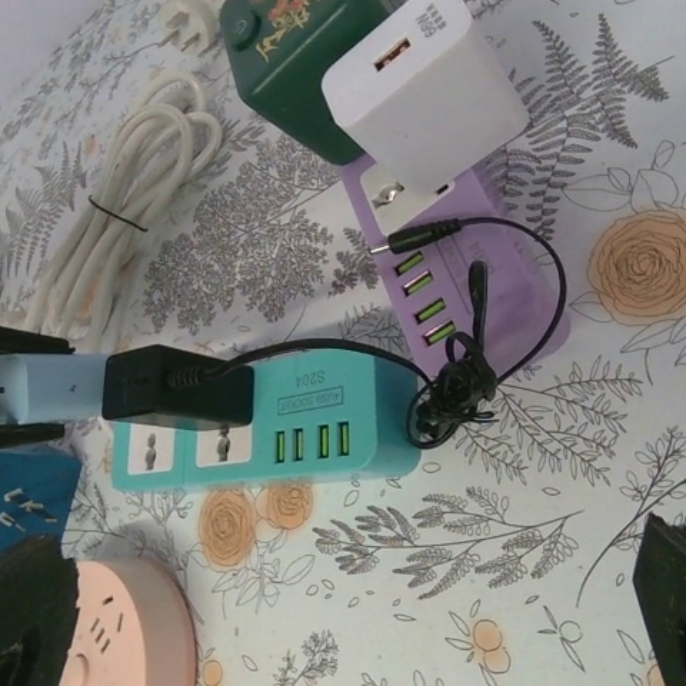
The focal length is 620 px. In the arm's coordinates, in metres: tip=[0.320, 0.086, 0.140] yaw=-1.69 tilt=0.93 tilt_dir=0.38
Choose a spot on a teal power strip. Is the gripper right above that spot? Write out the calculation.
Teal power strip: pixel (333, 393)
Where the gripper would land: (594, 563)
Error right in the picture ≈ -0.081 m
Error up in the picture ≈ 0.062 m
Picture right, in the arm's axes = (cos(yaw), sin(yaw)) = (cos(-1.69), sin(-1.69)) = (-0.119, -0.993)
Picture up, in the arm's axes = (-sin(yaw), cos(yaw)) = (0.993, -0.119)
Move = error right × picture right + error up × picture up = -0.081 × (-0.119, -0.993) + 0.062 × (0.993, -0.119) = (0.071, 0.073) m
Target = tip + move = (0.320, 0.086) + (0.071, 0.073) = (0.391, 0.159) m
Length of the move = √(0.071² + 0.073²) = 0.102 m
Lined up (within 0.02 m)? 0.102 ≥ 0.02, so no
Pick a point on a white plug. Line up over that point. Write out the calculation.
White plug: pixel (426, 106)
Where the gripper would land: (594, 563)
Error right in the picture ≈ -0.014 m
Error up in the picture ≈ 0.134 m
Picture right, in the arm's axes = (cos(yaw), sin(yaw)) = (cos(-1.69), sin(-1.69)) = (-0.119, -0.993)
Picture up, in the arm's axes = (-sin(yaw), cos(yaw)) = (0.993, -0.119)
Move = error right × picture right + error up × picture up = -0.014 × (-0.119, -0.993) + 0.134 × (0.993, -0.119) = (0.135, -0.002) m
Target = tip + move = (0.320, 0.086) + (0.135, -0.002) = (0.455, 0.084) m
Length of the move = √(0.135² + (-0.002)²) = 0.135 m
Lined up before moving (within 0.02 m)? 0.135 ≥ 0.02, so no
